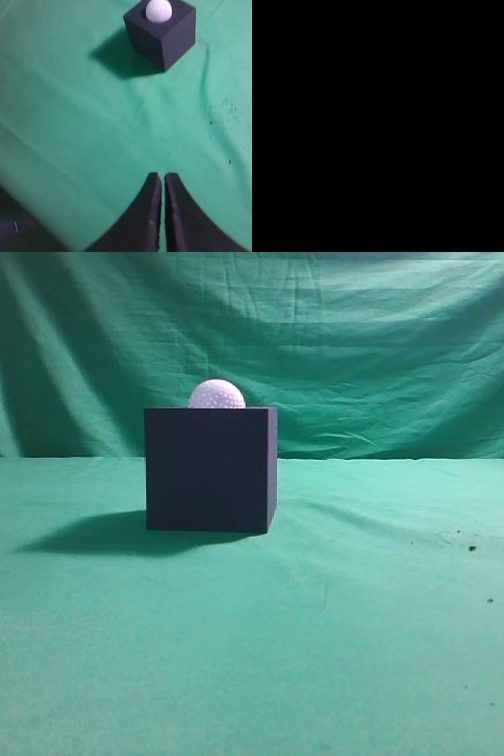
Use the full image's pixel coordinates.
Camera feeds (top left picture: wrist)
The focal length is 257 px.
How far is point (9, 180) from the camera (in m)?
0.382
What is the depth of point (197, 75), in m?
0.437
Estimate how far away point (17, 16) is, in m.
0.540
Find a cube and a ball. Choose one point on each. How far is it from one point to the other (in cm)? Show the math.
Cube: pixel (167, 37), depth ≈ 38.0 cm
Ball: pixel (159, 10), depth ≈ 38.0 cm
Difference across the image ≈ 4.0 cm
Depth difference = 38.0 - 38.0 = 0.0 cm
Total distance = √(difference across the image² + depth difference²) = √(4.0² + 0.0²) = 4.0 cm
